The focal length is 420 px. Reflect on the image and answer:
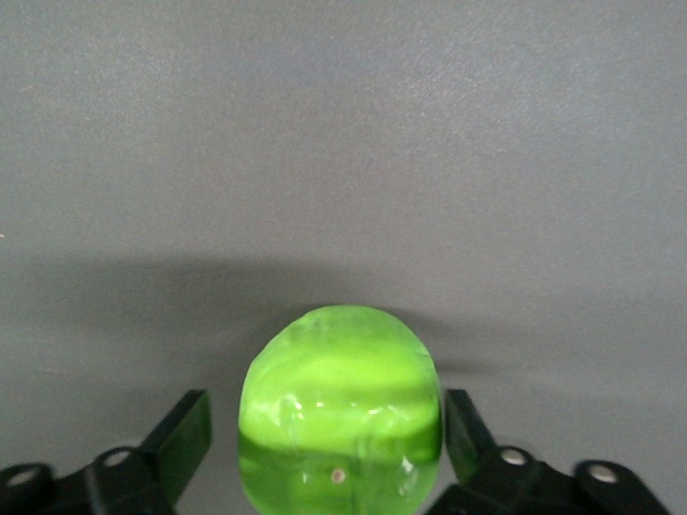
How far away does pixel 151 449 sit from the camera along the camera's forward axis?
0.116 meters

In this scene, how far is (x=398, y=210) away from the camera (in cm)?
17.5

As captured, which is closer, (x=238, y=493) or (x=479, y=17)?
(x=479, y=17)

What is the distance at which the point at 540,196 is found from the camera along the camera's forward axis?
0.174 m

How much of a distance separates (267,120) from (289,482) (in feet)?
0.435

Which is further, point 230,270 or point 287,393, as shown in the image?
point 230,270

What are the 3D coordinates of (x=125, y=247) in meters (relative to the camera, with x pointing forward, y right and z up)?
(0.177, -0.095, 0.005)

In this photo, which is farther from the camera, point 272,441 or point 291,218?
point 291,218

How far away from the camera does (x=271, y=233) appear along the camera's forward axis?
0.579ft

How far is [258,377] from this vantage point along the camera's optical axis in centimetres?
13.2

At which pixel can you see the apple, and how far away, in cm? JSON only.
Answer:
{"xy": [340, 407], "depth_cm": 12.0}

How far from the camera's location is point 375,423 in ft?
0.394

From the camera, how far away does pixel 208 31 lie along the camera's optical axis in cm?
16.5

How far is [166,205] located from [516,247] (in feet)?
0.492

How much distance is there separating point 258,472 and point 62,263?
127 millimetres

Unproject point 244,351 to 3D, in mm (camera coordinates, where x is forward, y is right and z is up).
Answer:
(184, -45, -41)

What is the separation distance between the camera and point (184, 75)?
0.167m

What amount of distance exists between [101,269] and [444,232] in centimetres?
14.9
